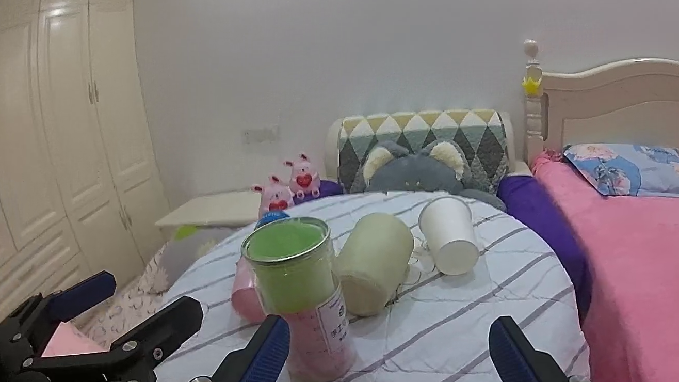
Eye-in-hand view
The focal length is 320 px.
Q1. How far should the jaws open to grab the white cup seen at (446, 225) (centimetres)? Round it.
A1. 6 centimetres

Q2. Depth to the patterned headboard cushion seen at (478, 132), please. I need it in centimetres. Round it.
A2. The depth is 113 centimetres.

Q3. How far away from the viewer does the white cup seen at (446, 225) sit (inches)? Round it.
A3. The white cup seen at (446, 225) sits about 15 inches away.

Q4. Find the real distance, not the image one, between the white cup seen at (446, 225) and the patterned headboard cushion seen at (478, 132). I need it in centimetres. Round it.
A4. 89 centimetres or so.

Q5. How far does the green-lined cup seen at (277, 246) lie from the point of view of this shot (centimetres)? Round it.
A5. I'd estimate 24 centimetres.

